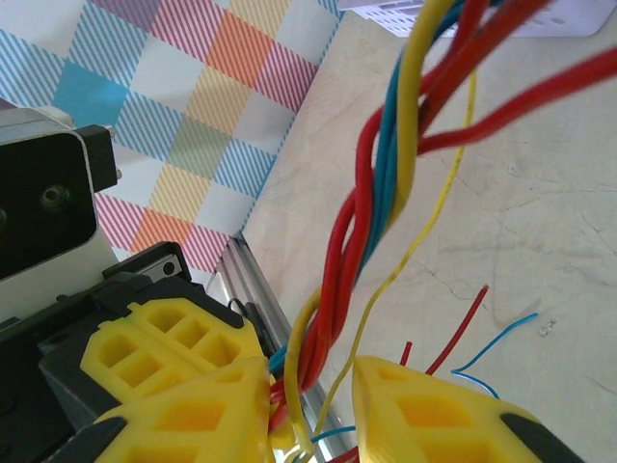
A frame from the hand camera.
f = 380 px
Question: Which way to the white basket located at (x=566, y=18) from the tool tip, left or right?
Answer: right

Question: how far till the fingertips are even with the white basket located at (x=566, y=18)
(in inches)
Answer: 7.7 inches

